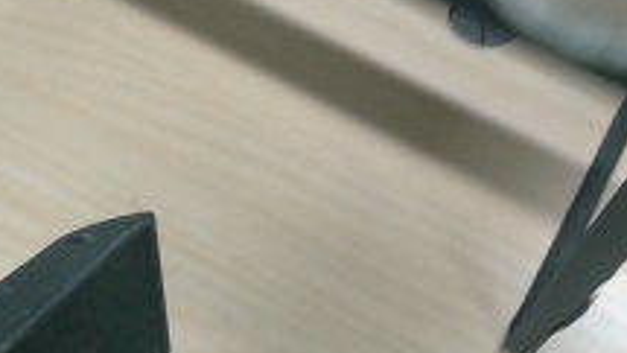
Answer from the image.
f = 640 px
Need to know how much deeper point column 208, row 48 is than point column 468, row 164. (Unit: centimeters) Answer in JSON.
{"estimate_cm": 5.9}
Out of point column 497, row 328 and point column 444, row 121, which is closer in? Answer in JSON.
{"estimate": "point column 497, row 328"}
Taking depth into account, what's the distance between point column 468, row 164 and point column 348, row 68, in centimeters? Answer in JSON.
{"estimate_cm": 10.7}
In this picture, how far from the camera is point column 266, row 147, in centimeters? Answer in JSON.
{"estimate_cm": 40.7}
Length of the straight line joining point column 266, row 147 and point column 322, row 167, in centimeters? Answer in JSON.
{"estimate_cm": 3.8}
